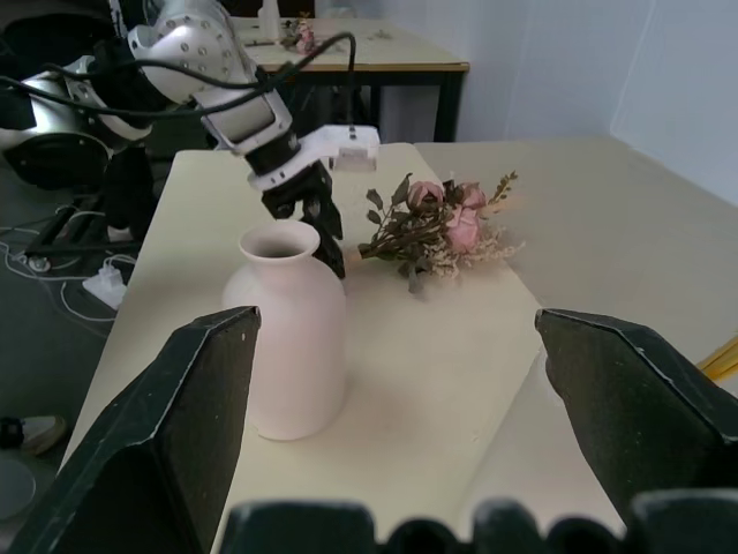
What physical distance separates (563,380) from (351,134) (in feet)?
1.08

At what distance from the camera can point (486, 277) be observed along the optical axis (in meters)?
0.48

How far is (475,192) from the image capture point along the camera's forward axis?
46.6cm

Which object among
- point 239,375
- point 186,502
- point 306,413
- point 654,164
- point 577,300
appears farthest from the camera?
point 654,164

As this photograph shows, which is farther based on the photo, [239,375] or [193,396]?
[239,375]

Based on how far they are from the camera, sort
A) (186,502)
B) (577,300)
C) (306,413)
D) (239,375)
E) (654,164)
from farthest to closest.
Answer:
1. (654,164)
2. (577,300)
3. (306,413)
4. (239,375)
5. (186,502)

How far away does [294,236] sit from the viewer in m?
0.27

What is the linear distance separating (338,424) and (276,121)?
0.24 m

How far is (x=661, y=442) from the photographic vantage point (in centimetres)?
6.5

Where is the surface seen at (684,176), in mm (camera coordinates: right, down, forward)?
(502, -157, 709)

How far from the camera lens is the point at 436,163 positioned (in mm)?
737

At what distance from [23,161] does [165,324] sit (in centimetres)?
16.1

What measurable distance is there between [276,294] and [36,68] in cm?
27.2

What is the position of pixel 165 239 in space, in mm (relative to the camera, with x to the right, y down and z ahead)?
(-224, -41, 513)

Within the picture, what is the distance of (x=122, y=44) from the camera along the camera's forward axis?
1.087 feet

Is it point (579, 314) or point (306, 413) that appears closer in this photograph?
point (579, 314)

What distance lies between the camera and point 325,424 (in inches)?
12.36

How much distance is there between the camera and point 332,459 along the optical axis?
29.6 centimetres

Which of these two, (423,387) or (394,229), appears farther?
(394,229)

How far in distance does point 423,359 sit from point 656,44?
2.365ft

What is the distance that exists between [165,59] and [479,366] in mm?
332

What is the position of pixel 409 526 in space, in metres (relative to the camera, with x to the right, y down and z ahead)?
(0.005, 0.026, 0.048)

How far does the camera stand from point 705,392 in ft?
0.20
